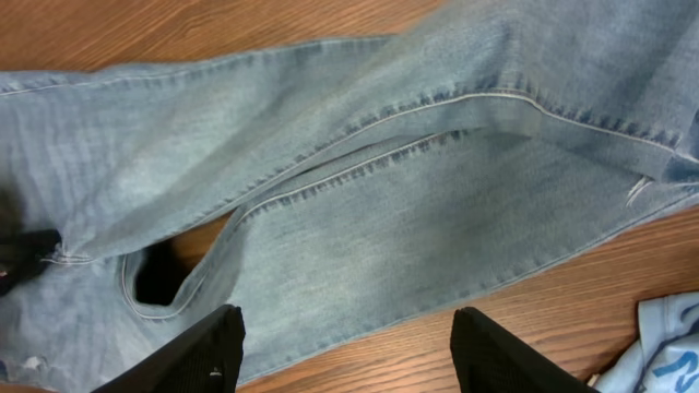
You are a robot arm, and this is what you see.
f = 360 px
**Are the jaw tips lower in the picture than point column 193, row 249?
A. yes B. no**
A. yes

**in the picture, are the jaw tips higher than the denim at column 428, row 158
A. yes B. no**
B. no

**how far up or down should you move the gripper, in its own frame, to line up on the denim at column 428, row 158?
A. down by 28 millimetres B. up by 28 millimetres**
A. down by 28 millimetres

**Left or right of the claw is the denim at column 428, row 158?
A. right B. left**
A. right

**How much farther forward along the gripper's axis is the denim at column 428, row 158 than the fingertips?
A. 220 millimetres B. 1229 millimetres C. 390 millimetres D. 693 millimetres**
A. 220 millimetres

